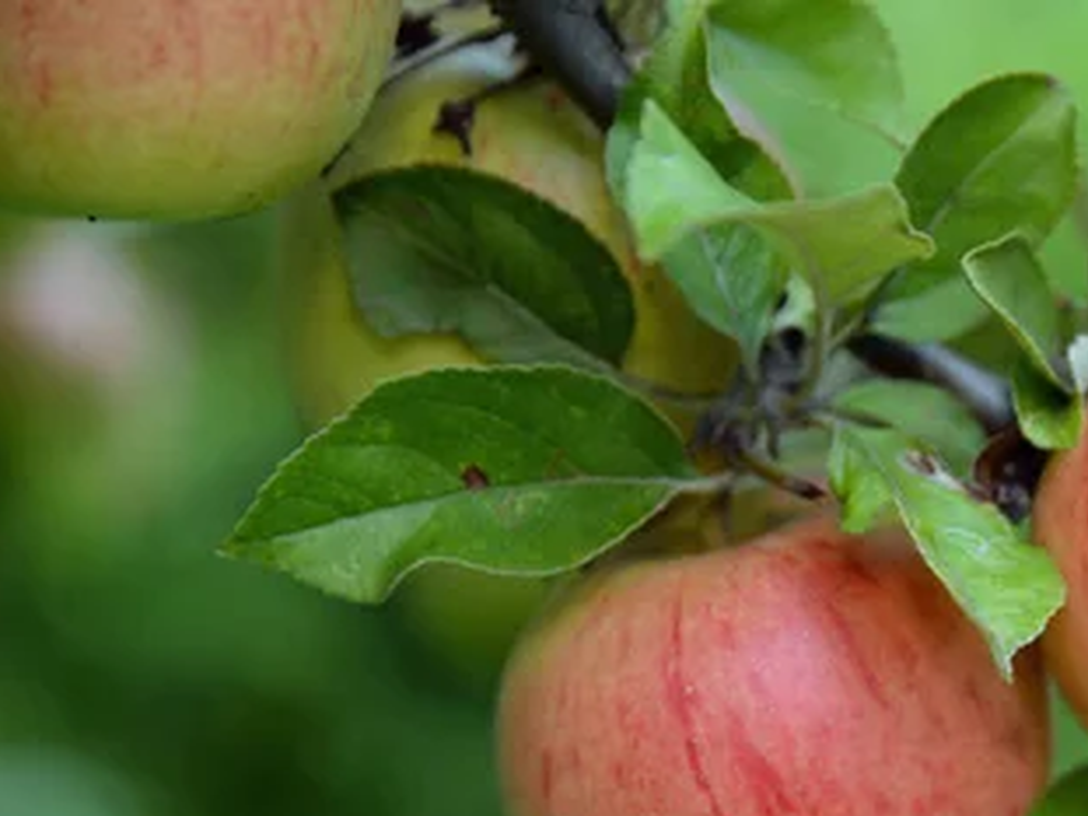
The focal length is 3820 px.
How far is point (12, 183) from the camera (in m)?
0.49
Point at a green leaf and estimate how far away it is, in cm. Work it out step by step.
Position in the image: (467, 481)
Edge pixels: (239, 523), (680, 443)
Apparent size = √((680 - 239)² + (523 - 443)²) = 448 px
Physical size ≈ 5.9 cm
Depth = focal length × physical size / apparent size = 3820 × 5.9 / 448 = 50.3 cm
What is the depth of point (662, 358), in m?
0.55
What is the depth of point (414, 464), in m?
0.50
